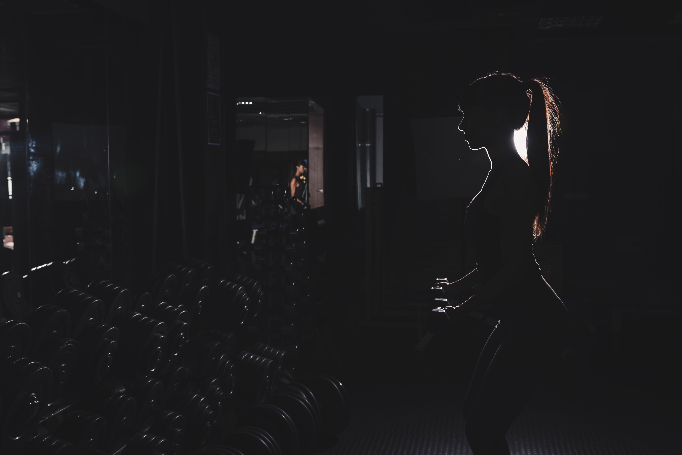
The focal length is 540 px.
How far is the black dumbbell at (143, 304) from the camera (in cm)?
253.5
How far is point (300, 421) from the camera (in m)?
2.389
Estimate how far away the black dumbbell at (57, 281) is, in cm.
267.0
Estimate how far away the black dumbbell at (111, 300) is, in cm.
235.2
